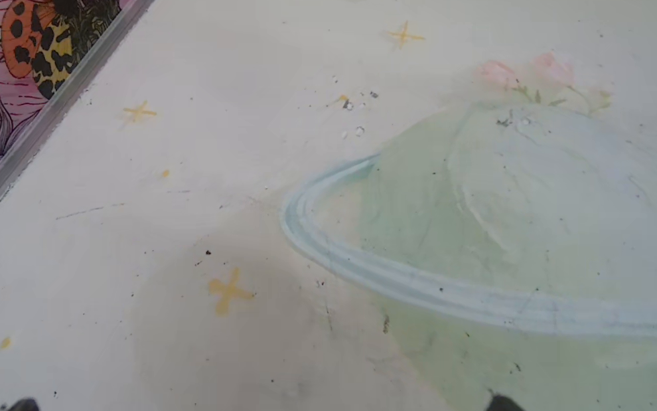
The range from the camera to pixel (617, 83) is 320 mm.
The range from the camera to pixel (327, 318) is 229 mm.
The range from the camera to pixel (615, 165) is 284 mm.
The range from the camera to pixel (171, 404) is 203 mm.
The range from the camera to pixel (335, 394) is 211 mm.
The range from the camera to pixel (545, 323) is 233 mm.
